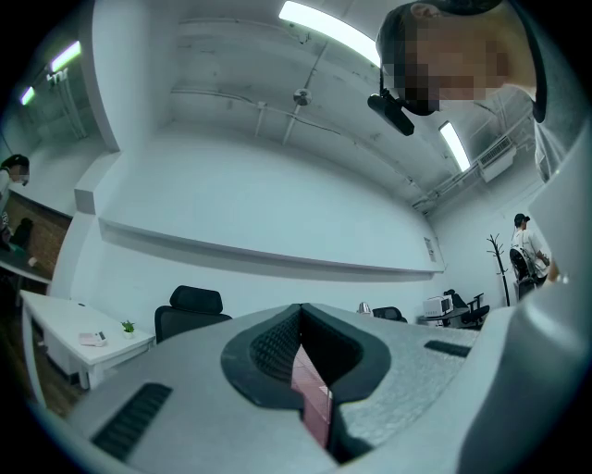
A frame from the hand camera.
Query: Need to know the nearer one: point x=353, y=295 or point x=397, y=188.
Result: Point x=353, y=295
Query: Note to self: check how much farther point x=381, y=227 is from the camera than point x=203, y=262. [meters]
Result: 0.89 metres
Query: Next, the distance between point x=266, y=177 and point x=397, y=188. [meters]
Result: 2.69 metres
